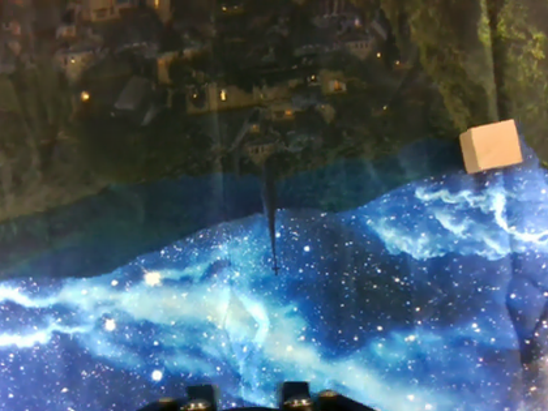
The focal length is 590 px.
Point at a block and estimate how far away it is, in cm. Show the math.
Position in the image: (489, 142)
Endpoints: (486, 126), (495, 168)
Span in the image = sqrt((495 - 486)^2 + (168 - 126)^2) = 43 px
Real span: about 2.9 cm
Depth = focal length * real span / span in the image = 590 * 2.9 / 43 = 39.8 cm
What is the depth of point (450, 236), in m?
0.434
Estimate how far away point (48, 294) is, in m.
0.457
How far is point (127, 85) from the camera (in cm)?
45.0
